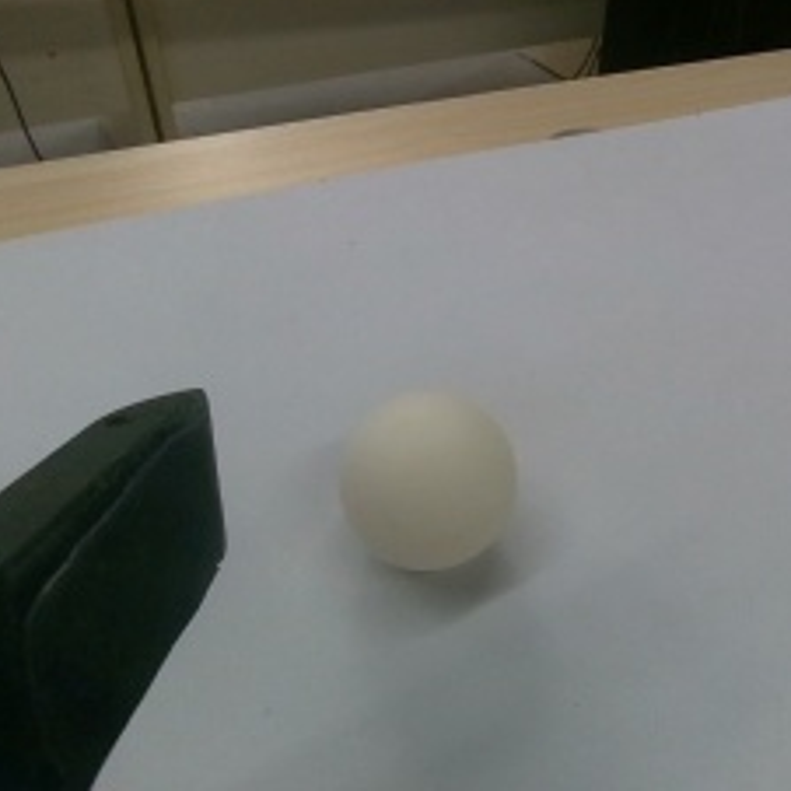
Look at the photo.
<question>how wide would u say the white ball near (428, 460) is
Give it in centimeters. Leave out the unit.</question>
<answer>3.8</answer>
